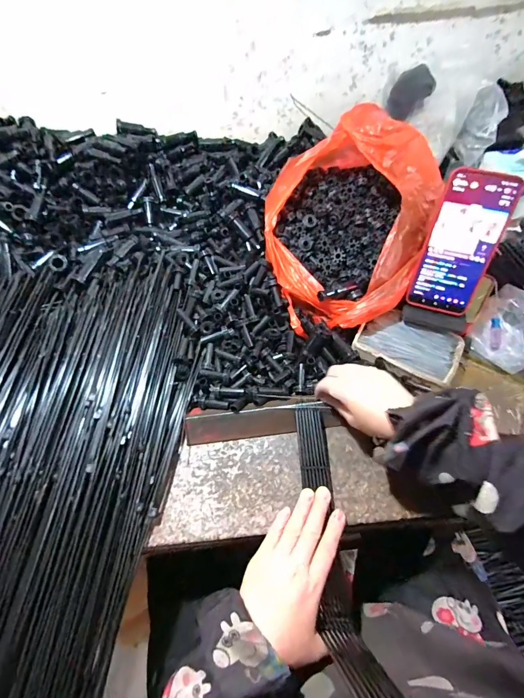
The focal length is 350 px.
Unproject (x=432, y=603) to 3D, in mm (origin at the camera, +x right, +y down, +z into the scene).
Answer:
(228, 340, 464)

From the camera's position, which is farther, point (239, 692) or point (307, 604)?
point (307, 604)

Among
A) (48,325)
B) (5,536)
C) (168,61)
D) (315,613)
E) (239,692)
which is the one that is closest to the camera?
(239,692)

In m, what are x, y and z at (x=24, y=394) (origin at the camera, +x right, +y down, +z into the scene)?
(-0.295, 0.057, 0.432)

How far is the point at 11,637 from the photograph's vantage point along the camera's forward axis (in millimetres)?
323

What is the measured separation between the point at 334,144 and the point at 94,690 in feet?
2.136

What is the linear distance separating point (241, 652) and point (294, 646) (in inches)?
2.04

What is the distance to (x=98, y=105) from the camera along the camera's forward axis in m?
0.608

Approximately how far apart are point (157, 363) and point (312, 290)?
22.2cm

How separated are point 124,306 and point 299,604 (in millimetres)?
399

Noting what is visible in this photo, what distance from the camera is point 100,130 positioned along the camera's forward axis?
0.629m

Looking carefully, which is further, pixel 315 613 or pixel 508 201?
pixel 508 201

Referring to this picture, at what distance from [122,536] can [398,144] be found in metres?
0.555

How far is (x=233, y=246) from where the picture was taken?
54.0cm

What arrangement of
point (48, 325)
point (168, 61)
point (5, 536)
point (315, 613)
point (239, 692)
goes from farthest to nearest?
point (168, 61) → point (48, 325) → point (5, 536) → point (315, 613) → point (239, 692)

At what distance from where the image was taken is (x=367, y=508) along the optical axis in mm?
389

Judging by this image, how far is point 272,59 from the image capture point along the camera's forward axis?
0.566 m

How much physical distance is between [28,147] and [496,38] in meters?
0.798

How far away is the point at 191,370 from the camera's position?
1.490ft

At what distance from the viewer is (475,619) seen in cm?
44.9

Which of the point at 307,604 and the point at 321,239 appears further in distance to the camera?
the point at 321,239

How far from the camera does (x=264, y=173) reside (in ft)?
1.959

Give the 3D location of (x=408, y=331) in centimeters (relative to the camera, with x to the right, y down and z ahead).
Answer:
(20.0, -2.4, 47.4)
